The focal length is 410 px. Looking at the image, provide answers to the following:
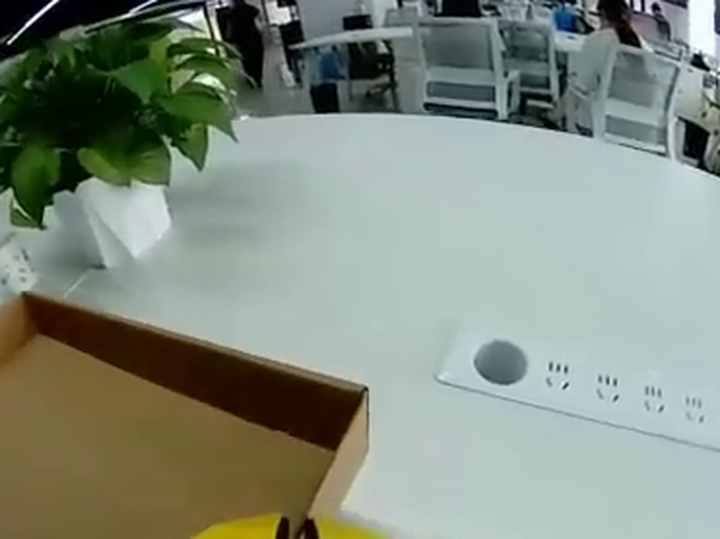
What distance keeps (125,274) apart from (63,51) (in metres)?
0.28

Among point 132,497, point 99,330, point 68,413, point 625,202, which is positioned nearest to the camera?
point 132,497

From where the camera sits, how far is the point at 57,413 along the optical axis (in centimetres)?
18.5

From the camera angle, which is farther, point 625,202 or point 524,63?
point 524,63

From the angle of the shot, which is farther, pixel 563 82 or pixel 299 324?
pixel 563 82

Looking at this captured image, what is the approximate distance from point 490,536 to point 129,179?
1.397 ft

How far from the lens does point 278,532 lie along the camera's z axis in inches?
3.46

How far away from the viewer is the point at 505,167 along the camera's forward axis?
1.843 feet

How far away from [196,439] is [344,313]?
18.8 cm

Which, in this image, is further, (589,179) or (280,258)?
(589,179)

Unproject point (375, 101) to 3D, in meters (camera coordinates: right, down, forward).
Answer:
(0.195, -1.652, 3.805)

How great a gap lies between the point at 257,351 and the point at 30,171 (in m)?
0.27

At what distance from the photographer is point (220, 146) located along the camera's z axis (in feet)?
2.61

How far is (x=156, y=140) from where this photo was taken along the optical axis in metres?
0.40

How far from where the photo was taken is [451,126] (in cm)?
72.5

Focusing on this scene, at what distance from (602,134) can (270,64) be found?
14.238 ft

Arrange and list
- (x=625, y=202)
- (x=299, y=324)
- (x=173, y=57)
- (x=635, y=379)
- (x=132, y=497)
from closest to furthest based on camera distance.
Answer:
(x=132, y=497), (x=635, y=379), (x=299, y=324), (x=173, y=57), (x=625, y=202)

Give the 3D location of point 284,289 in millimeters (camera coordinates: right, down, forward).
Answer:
(-71, 19, 379)

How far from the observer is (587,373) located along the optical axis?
0.884ft

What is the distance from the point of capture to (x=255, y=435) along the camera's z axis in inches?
7.01

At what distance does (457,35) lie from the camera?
183.6cm

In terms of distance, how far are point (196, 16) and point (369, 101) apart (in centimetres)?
325.2

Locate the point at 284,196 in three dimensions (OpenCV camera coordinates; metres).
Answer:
(-0.100, -0.100, 0.544)
